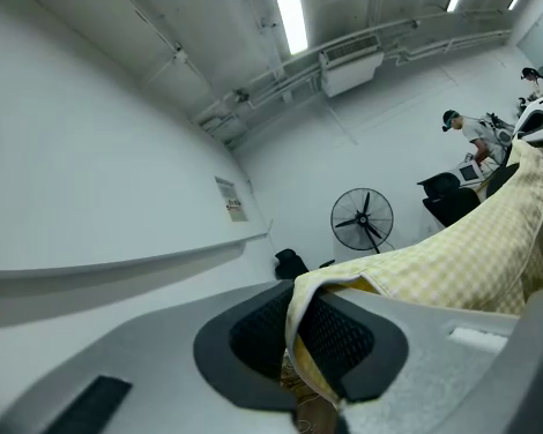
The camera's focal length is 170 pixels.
Determine whether the spot at pixel (300, 104) or the spot at pixel (138, 139) is closer to the camera. From the camera's viewpoint, the closer of the spot at pixel (300, 104) and the spot at pixel (138, 139) is the spot at pixel (138, 139).
What's the distance to the spot at pixel (141, 211) from the camera position? The camera sees the spot at pixel (141, 211) at a depth of 2.9 feet.
What's the z-distance of the spot at pixel (388, 51) from the camera? The spot at pixel (388, 51) appears at a camera distance of 5.1 feet.
What depth would a depth sensor at the camera report for the spot at pixel (267, 261)? The photo places the spot at pixel (267, 261) at a depth of 7.5 feet.
What is the depth value of the spot at pixel (181, 266)? The z-distance from the camera to the spot at pixel (181, 266) is 3.9 feet.
How much distance separates the camera from the spot at pixel (245, 176)? The spot at pixel (245, 176) has a depth from the camera of 9.2 feet.
What's the as-the-crow-flies distance from the spot at pixel (267, 261) to the spot at pixel (141, 211)? The estimated distance from the spot at pixel (141, 211) to the spot at pixel (267, 261) is 5.4 feet.
